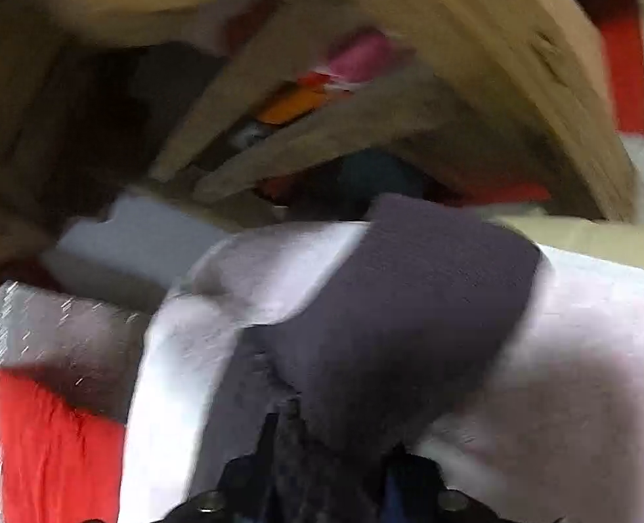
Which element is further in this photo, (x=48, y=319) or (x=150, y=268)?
(x=150, y=268)

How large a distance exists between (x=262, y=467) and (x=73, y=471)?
29.41 inches

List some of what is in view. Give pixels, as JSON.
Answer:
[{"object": "grey ribbed cuff", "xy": [403, 302]}]

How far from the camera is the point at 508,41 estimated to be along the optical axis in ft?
0.708

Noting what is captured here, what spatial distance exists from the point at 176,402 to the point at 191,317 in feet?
0.258

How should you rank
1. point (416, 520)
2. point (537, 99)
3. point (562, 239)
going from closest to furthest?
point (416, 520) → point (562, 239) → point (537, 99)

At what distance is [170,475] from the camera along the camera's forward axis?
1.003ft

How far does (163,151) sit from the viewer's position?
2.012ft

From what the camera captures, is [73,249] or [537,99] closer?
[537,99]

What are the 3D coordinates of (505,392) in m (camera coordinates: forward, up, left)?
(0.114, -0.040, -0.059)

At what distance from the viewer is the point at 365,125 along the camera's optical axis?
1.288 feet

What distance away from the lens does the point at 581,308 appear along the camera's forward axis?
0.367 ft

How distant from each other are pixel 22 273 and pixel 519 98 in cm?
90.7

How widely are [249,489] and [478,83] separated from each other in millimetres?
244

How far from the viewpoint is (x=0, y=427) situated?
62.1 cm

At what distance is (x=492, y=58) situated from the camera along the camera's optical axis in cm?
20.5

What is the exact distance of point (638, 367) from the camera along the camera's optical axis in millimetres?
85

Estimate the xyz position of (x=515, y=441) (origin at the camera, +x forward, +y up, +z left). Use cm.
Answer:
(10.4, -5.3, -6.0)
